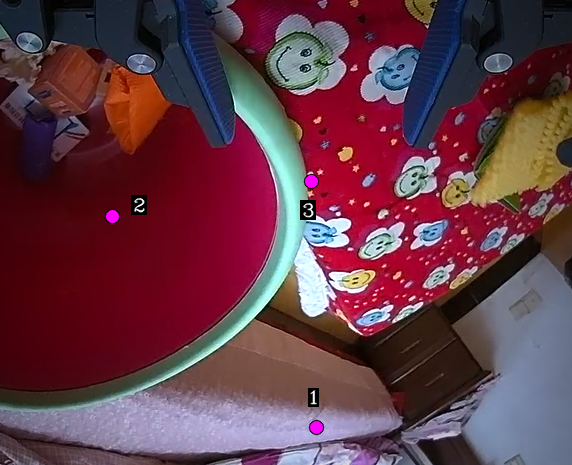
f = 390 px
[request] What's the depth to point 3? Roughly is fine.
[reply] 207 mm.
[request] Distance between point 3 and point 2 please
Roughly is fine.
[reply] 197 mm.
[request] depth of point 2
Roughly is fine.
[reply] 316 mm.
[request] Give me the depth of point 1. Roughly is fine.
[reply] 1031 mm.
